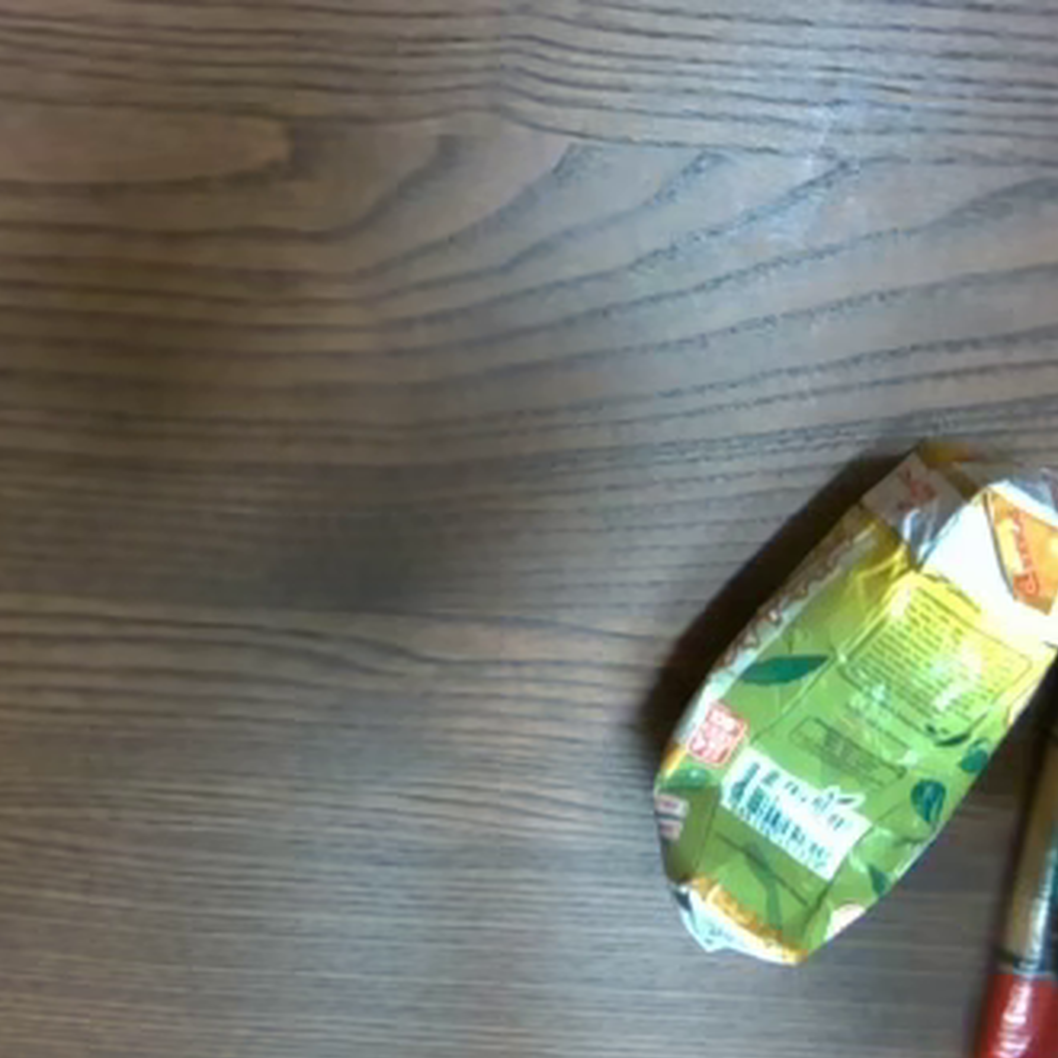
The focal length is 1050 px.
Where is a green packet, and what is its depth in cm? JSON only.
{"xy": [867, 690], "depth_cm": 24.5}
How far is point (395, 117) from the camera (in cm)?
24.5
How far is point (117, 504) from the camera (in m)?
0.276
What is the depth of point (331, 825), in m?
0.308
